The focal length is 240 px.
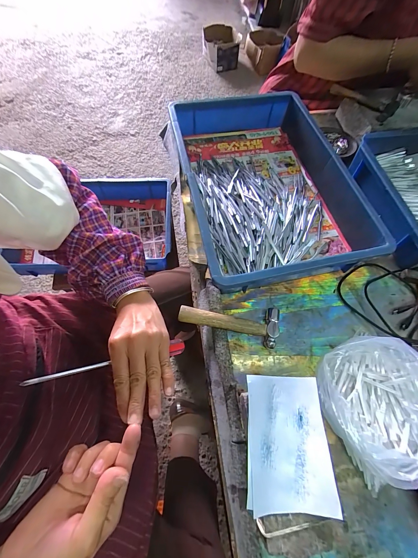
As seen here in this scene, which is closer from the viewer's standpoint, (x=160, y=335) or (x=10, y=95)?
(x=160, y=335)

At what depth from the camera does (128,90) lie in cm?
148.6

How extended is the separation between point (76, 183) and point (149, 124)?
1314 millimetres

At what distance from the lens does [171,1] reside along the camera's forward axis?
189.4 cm

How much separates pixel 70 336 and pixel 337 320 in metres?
0.427

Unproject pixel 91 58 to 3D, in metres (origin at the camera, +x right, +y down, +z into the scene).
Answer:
(-0.770, -1.446, 1.578)

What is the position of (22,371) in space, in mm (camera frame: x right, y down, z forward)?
(-233, 115, 301)

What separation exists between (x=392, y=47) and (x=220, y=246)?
1.932ft

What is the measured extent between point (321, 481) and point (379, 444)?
9.1 cm

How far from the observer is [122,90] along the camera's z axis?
1457mm

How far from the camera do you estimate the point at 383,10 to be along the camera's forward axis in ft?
1.681

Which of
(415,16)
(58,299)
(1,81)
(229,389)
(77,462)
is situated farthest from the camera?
(1,81)

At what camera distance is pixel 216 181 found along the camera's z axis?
1.624 ft

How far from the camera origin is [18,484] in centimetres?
28.3

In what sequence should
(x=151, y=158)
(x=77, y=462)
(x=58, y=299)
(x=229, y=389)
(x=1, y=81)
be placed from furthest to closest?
(x=1, y=81), (x=151, y=158), (x=58, y=299), (x=229, y=389), (x=77, y=462)

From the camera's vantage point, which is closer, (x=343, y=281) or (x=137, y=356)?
(x=137, y=356)

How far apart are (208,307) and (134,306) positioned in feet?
0.396

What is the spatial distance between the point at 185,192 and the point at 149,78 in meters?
1.591

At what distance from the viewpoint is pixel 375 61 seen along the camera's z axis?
55.2cm

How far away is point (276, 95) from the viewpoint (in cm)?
54.3

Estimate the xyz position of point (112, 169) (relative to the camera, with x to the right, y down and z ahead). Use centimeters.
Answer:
(-50.1, -56.9, 124.6)

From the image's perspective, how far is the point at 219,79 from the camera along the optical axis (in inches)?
63.67
